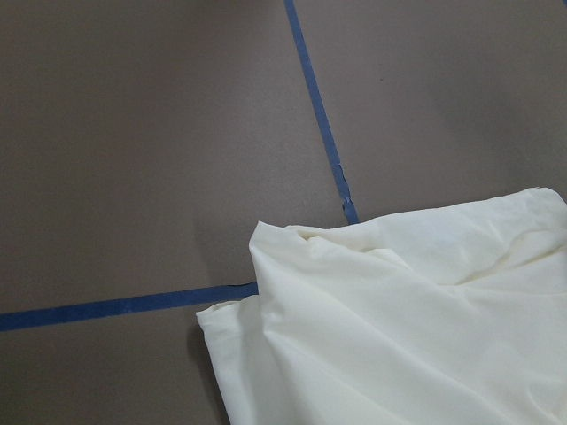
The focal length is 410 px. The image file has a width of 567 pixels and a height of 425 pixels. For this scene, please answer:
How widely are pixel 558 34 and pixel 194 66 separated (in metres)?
0.459

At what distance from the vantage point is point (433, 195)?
0.351 meters

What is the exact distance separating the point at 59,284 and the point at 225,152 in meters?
0.146

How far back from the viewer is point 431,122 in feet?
1.277

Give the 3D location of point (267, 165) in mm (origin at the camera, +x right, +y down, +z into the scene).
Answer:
(-13, -39, 324)

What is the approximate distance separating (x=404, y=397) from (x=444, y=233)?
124mm

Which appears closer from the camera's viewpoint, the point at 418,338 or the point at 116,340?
the point at 116,340

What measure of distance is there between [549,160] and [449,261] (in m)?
0.196

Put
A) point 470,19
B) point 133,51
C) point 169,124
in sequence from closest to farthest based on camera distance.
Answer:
point 169,124
point 133,51
point 470,19

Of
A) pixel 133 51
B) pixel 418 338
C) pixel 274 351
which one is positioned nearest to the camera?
pixel 274 351

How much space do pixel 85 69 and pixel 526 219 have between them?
371 mm

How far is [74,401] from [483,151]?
381mm

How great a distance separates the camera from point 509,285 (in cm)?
29.8

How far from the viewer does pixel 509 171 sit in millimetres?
386

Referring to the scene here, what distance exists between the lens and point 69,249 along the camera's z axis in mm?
260

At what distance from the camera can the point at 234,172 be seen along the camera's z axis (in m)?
0.314

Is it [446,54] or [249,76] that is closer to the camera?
[249,76]

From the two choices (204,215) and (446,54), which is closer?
(204,215)

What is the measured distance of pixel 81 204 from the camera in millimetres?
275

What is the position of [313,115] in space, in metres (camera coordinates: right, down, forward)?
(0.025, -0.086, 0.356)

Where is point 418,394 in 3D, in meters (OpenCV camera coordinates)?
(0.082, 0.109, 0.250)

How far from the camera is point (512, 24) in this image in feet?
1.625

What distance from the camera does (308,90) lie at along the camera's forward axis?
1.208ft
